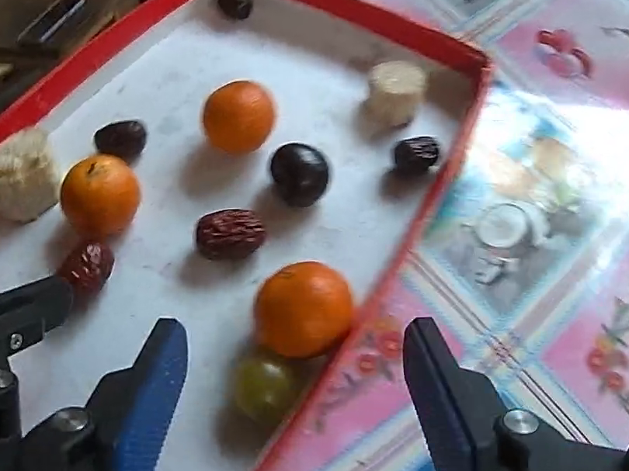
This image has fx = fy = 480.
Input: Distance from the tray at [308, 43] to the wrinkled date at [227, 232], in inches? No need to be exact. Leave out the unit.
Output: 6
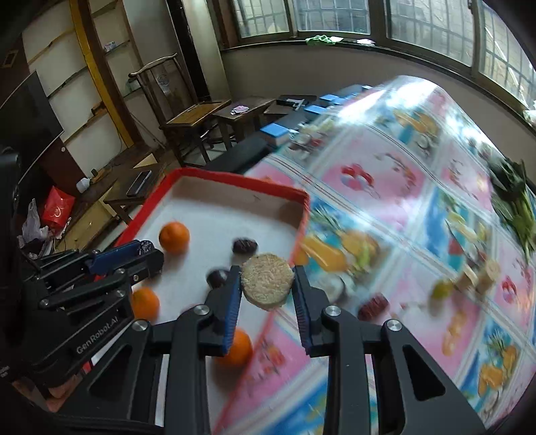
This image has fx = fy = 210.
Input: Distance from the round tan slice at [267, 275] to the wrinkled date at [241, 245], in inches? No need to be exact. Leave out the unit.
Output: 4
